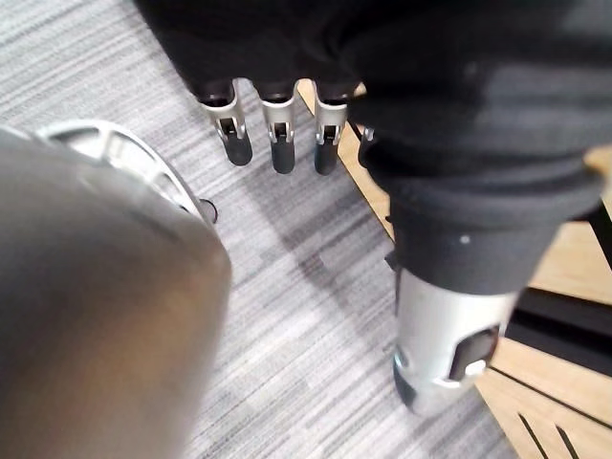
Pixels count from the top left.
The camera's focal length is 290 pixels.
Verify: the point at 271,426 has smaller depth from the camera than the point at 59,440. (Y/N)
N
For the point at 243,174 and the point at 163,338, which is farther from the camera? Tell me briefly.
That would be the point at 243,174.
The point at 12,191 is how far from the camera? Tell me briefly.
Somewhere near 0.125 m.
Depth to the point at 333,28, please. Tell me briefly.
I'd say 0.060 m.
